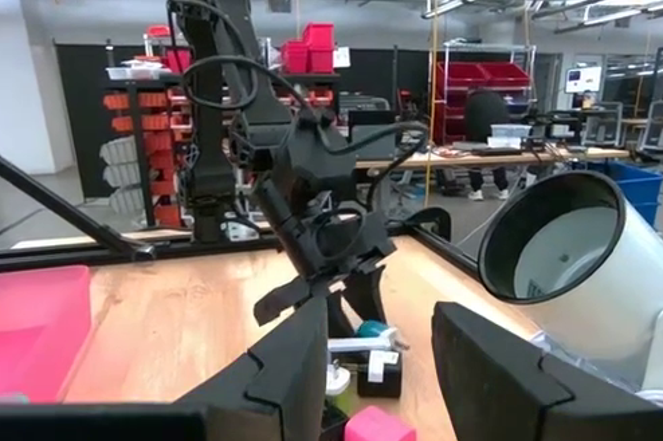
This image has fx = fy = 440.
To line the gripper up with the pink-red plug, it should move 1.8 centimeters right and 16.6 centimeters down.
The pink-red plug lies ahead of the gripper tips, along the gripper axis, by 12.3 centimeters.
